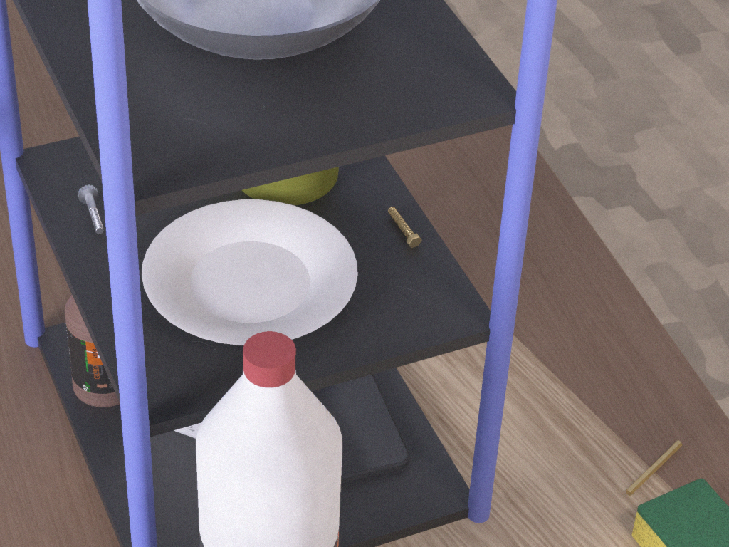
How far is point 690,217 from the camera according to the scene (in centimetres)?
261.7

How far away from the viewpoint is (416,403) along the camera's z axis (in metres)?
1.405

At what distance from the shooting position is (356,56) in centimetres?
111.1

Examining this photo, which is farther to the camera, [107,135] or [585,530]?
[585,530]

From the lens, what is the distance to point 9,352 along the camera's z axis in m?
1.445

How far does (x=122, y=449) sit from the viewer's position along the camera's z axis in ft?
4.458

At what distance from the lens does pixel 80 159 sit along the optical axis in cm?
131.9

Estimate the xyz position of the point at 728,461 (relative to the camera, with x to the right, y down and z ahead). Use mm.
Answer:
(283, 146, 1387)

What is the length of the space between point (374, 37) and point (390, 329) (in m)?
0.200

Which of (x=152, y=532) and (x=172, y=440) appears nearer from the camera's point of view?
(x=152, y=532)

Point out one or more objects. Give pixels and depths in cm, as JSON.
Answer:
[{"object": "plate", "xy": [249, 271], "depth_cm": 123.1}]

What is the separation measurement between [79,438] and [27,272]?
13.8cm

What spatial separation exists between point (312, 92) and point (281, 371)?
0.589 ft

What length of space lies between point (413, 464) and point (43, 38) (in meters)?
0.449

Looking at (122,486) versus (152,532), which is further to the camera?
(122,486)

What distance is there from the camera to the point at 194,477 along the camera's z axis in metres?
1.341

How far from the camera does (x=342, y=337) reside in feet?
3.910

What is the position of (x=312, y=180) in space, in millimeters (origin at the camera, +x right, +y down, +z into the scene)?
(-38, -67, 1280)
